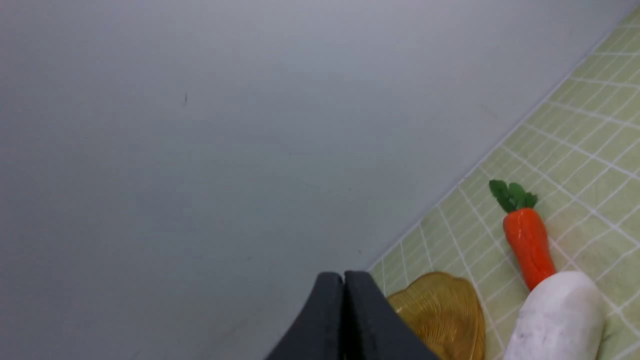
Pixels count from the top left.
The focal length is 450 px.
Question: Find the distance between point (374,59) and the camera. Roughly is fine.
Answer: 71 centimeters

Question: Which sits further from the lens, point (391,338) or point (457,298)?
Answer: point (457,298)

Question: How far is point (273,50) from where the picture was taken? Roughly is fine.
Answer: 71 centimeters

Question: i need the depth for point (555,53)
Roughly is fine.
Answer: 69 centimeters

